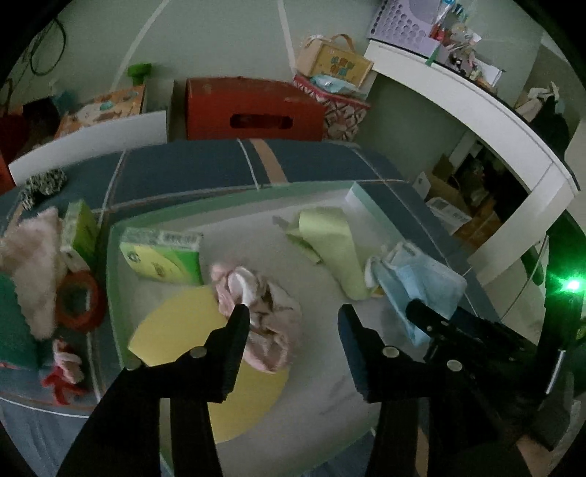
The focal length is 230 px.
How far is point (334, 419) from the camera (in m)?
0.142
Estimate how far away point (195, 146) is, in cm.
30.9
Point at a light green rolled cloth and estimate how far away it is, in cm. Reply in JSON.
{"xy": [330, 250], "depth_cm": 19.9}
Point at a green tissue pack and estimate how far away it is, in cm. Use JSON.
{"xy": [161, 257], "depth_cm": 14.1}
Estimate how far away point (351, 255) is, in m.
0.181
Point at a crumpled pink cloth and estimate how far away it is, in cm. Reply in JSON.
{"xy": [267, 330], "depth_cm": 13.8}
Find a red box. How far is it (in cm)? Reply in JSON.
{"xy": [249, 110], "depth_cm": 41.0}
